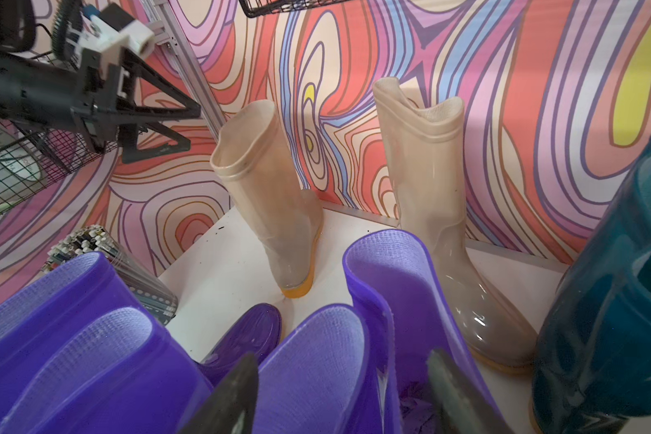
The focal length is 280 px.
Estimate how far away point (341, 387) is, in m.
0.116
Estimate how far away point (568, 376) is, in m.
0.210
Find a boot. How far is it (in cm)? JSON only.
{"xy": [421, 133], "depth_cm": 25.5}
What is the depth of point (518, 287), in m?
0.403
